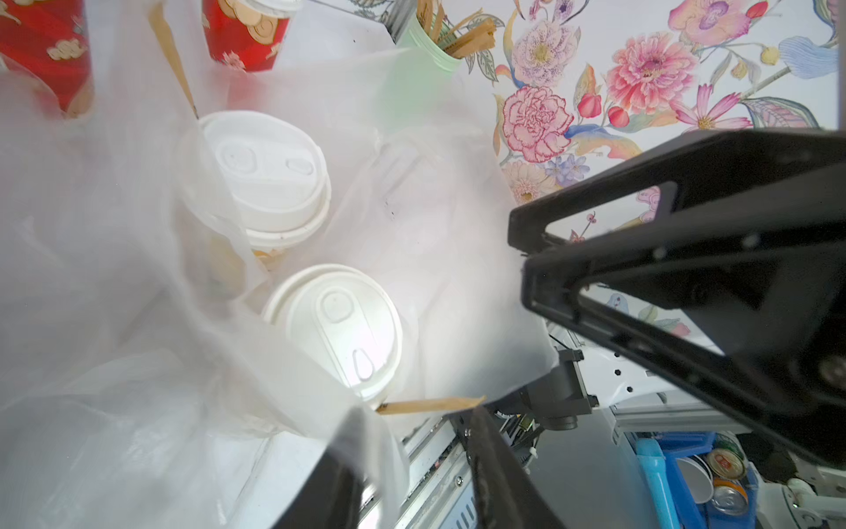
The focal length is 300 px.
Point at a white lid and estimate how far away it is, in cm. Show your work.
Location: (271, 162)
Opposite edges: (248, 110), (300, 226)
Apparent size = √((300 − 248)² + (226 − 110)²) = 127 px
Actual size ≈ 7.0 cm
Depth = focal length × actual size ÷ apparent size = 300 × 7.0 ÷ 127 = 16.5 cm
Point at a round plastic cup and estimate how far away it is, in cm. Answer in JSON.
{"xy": [333, 311], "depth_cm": 15.3}
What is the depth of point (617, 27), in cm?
49.8
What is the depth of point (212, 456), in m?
0.25
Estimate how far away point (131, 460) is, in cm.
22.4
